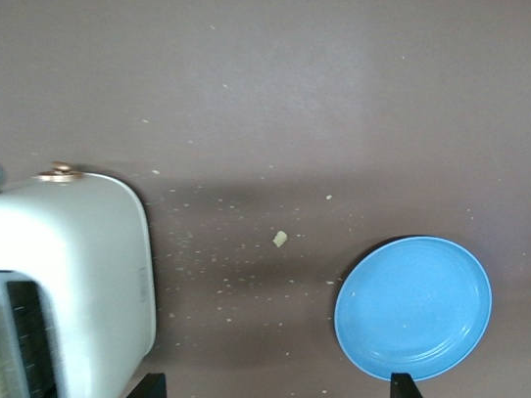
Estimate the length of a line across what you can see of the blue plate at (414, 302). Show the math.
Physical size ≈ 19.7 cm
Edges: (335, 308), (491, 308)
Size in the image = 491 − 335 = 156 px
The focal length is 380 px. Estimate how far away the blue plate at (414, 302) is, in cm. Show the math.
Depth = focal length × physical size / size in the image = 380 × 19.7 / 156 = 48.0 cm
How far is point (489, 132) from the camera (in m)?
0.43
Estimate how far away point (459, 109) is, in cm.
42.4
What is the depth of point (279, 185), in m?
0.43
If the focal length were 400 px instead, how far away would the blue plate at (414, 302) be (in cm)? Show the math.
Depth = focal length × physical size / size in the image = 400 × 19.7 / 156 = 50.5 cm
